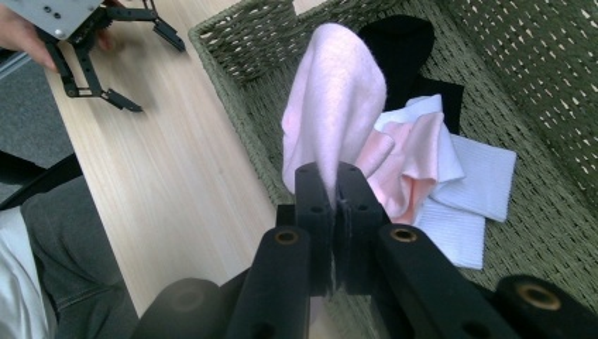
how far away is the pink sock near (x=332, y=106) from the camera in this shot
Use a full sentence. Measured from the camera, the pink sock near (x=332, y=106) is 11.3 cm away.
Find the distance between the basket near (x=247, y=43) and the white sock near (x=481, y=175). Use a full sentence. Measured point to point, the basket near (x=247, y=43) and the white sock near (x=481, y=175) are 25.1 cm apart.
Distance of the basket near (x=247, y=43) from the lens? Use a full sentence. The basket near (x=247, y=43) is at a depth of 27.9 cm.
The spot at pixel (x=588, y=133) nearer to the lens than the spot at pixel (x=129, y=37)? yep
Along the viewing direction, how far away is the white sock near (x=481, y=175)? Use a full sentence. The white sock near (x=481, y=175) has a depth from the camera of 28.8 cm.
